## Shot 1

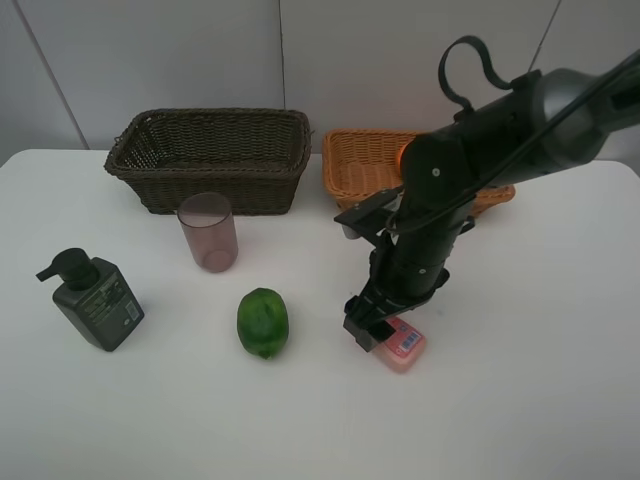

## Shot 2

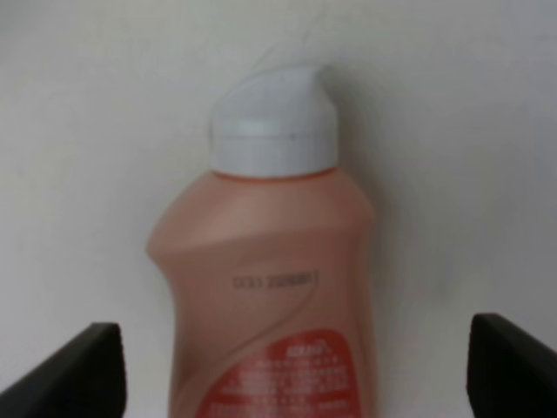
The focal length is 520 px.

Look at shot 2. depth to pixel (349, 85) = 13.5 cm
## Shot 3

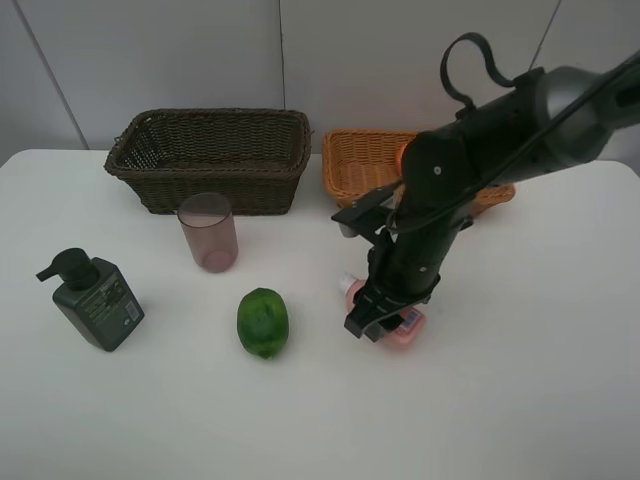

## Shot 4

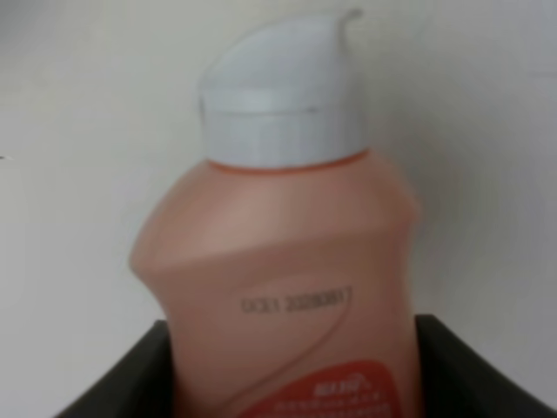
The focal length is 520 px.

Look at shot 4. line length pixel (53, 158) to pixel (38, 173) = 0.6 cm
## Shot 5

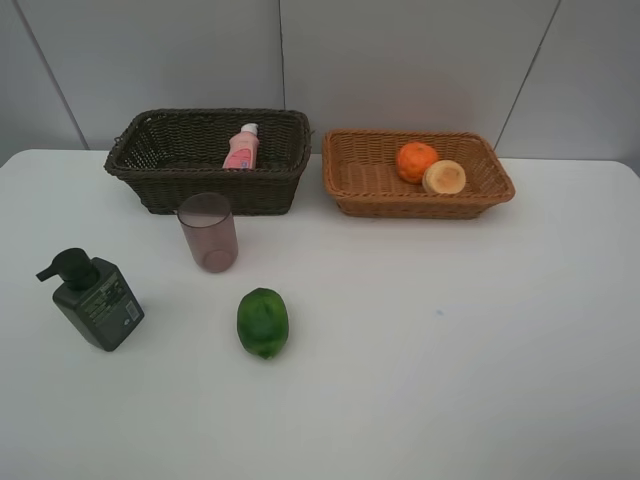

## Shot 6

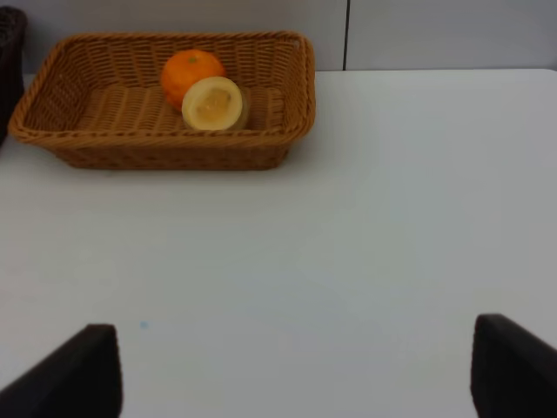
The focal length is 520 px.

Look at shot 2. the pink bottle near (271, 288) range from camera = 11.3 cm
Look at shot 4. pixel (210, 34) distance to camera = 13.7 cm
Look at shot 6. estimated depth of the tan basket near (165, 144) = 47.2 cm
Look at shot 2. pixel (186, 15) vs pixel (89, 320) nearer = Pixel (186, 15)
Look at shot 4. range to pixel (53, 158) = 14.7 cm
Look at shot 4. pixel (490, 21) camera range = 13.6 cm
